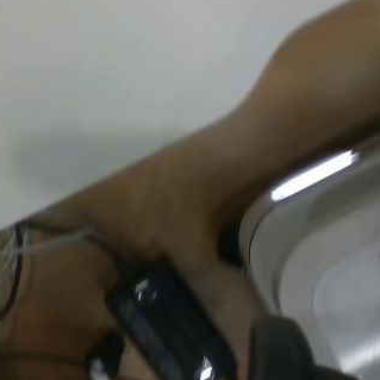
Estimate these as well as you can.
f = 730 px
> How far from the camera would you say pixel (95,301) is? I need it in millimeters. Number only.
1003
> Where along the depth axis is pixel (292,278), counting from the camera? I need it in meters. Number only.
0.644
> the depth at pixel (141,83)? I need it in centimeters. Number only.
39.7
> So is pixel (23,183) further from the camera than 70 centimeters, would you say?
Nope
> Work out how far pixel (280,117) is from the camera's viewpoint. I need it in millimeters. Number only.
950
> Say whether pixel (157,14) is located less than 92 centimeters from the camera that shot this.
Yep
